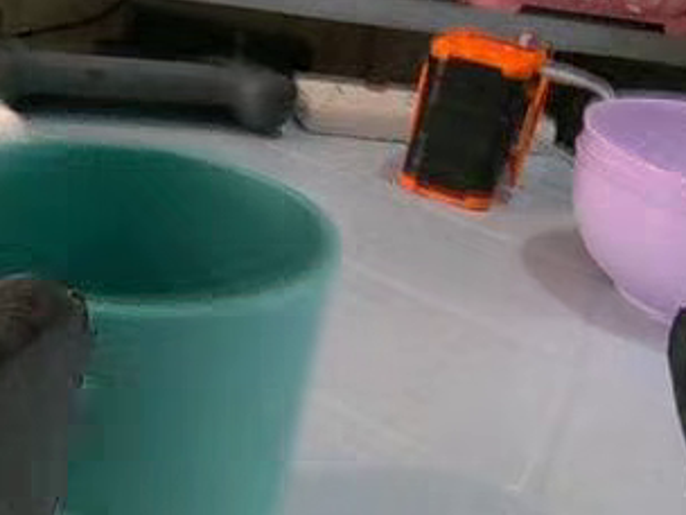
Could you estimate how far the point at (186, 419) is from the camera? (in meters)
Somewhere near 0.145 m.
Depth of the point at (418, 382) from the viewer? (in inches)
Roughly 12.9 in from the viewpoint.
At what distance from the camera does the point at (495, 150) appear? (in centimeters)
Maybe 51.4 cm.
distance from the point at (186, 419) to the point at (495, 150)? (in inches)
It's about 15.5 in.
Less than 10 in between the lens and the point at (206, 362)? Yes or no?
yes
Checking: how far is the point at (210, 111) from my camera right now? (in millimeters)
It's roughly 564 mm from the lens.
